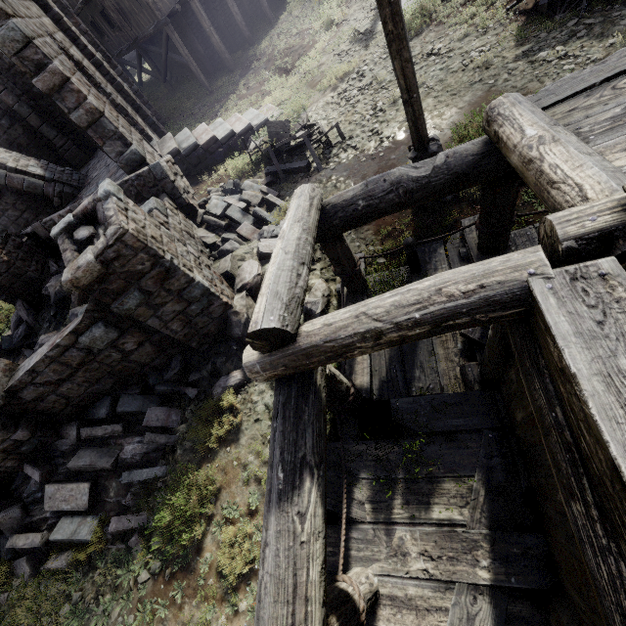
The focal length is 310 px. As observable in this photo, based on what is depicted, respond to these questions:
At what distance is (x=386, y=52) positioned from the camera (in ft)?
37.4

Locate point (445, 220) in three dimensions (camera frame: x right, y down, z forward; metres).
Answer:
(2.74, -1.91, 6.47)

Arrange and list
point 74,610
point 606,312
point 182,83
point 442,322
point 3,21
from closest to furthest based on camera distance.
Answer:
point 606,312 → point 442,322 → point 74,610 → point 3,21 → point 182,83

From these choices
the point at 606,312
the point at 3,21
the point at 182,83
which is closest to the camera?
the point at 606,312

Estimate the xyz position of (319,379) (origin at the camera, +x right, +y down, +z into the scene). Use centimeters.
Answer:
(6, 65, 309)

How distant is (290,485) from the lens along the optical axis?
258cm

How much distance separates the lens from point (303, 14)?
61.1 ft

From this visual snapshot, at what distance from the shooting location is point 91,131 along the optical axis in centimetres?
916

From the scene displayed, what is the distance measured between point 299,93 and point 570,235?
14.4 m

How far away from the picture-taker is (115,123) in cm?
962

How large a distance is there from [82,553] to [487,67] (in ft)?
45.9

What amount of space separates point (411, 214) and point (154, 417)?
7038 mm

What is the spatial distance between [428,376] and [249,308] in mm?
3737

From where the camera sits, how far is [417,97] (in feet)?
17.1

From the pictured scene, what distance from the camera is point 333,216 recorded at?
421 centimetres

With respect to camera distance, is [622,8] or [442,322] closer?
[442,322]

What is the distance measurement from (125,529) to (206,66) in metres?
26.7

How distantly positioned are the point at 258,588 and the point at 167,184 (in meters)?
9.62

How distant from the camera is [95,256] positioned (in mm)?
4746

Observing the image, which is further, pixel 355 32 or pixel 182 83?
pixel 182 83

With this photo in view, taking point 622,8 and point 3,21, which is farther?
point 3,21

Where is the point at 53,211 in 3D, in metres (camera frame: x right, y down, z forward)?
(-13.48, -5.26, 16.25)

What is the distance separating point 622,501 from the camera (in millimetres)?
1234
